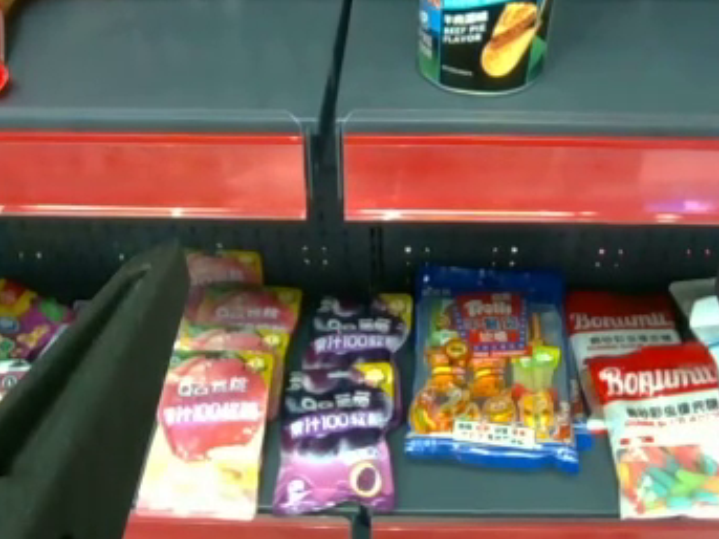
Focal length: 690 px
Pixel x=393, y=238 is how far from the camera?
76.7cm.
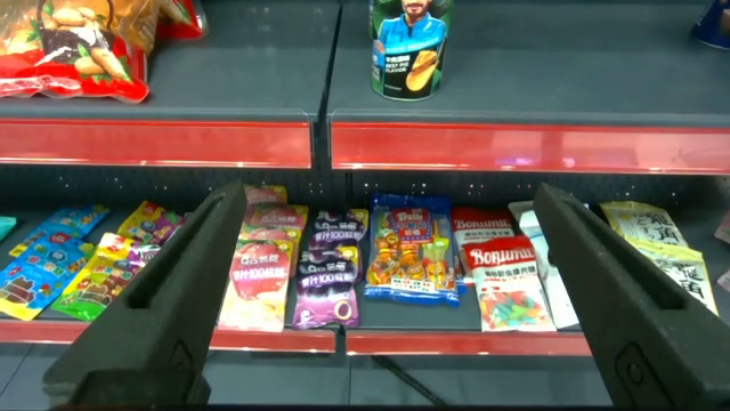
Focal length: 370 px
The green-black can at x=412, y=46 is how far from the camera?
30.0cm.
